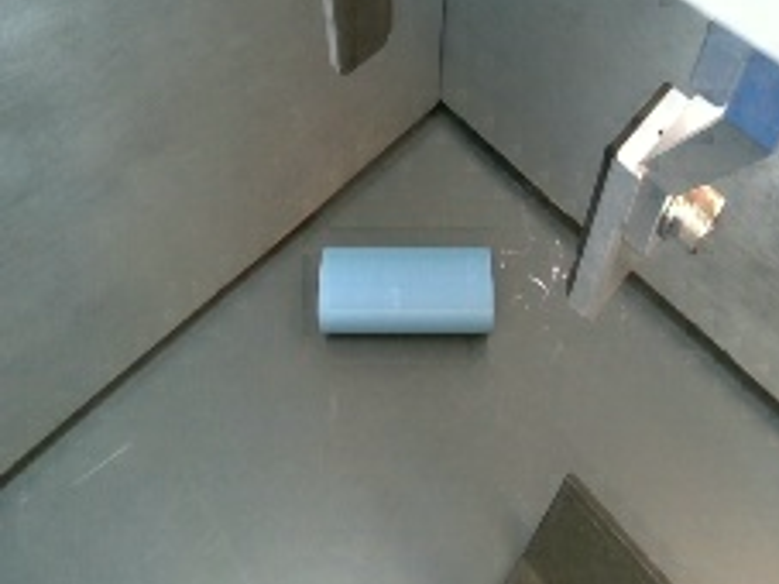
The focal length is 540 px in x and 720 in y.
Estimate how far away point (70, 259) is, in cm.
28.7
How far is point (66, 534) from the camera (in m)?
0.270
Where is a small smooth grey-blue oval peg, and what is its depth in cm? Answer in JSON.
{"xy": [410, 290], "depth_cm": 30.7}
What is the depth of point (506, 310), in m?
0.333
